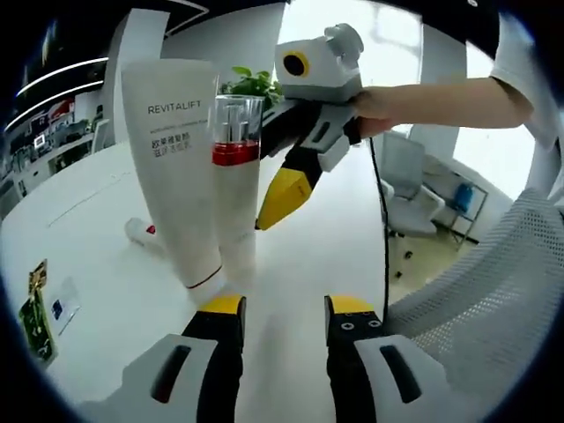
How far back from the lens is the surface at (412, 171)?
1.211 m
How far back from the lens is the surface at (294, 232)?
0.262 m
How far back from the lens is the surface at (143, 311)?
0.120 m
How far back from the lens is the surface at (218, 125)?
0.110 m
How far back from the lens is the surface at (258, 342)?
0.127 m
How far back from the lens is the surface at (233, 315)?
0.079 m
